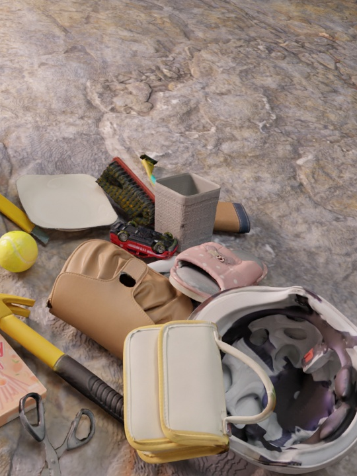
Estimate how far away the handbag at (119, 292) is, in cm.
88.8
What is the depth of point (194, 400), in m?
0.696
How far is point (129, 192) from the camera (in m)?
1.101
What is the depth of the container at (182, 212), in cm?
108.1
